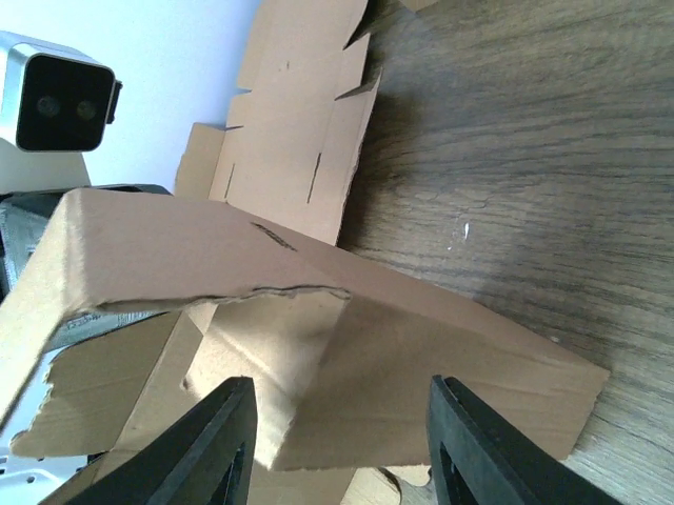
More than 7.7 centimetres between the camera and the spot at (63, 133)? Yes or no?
Yes.
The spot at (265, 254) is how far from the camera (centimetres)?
11.8
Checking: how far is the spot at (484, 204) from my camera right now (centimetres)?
28.2
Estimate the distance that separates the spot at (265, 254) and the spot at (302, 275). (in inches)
0.6
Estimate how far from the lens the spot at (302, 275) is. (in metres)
0.108
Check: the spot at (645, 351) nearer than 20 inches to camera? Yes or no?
Yes.
